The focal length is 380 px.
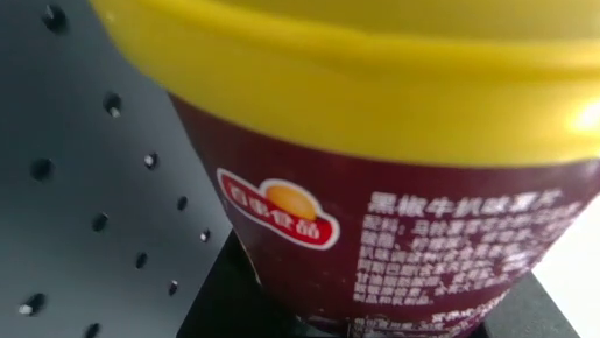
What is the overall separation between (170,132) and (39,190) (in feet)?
0.148

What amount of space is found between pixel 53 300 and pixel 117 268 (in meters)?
0.020

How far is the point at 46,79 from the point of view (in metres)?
0.091

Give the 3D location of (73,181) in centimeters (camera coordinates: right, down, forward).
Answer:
(-5.8, 0.3, 10.3)

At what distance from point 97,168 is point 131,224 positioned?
23mm

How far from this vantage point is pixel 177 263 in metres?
0.149

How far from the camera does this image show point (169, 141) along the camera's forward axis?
132 millimetres

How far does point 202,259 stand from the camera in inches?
6.49

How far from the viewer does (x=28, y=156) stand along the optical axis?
0.297 feet

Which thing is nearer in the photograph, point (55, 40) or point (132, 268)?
point (55, 40)

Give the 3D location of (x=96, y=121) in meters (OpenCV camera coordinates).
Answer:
(-0.054, -0.013, 0.105)

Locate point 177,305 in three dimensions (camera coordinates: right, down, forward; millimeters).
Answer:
(-49, 55, 155)

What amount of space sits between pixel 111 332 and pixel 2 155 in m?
0.068

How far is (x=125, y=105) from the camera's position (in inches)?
4.43

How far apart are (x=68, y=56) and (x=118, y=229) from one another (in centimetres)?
5.1

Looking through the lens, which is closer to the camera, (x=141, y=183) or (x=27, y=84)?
(x=27, y=84)

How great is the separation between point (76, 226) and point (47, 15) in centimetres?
5.3

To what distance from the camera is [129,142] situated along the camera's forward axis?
11.7 cm

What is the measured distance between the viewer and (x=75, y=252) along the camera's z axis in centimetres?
10.7

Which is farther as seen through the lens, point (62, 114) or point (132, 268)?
point (132, 268)

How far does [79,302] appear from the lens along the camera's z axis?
111mm
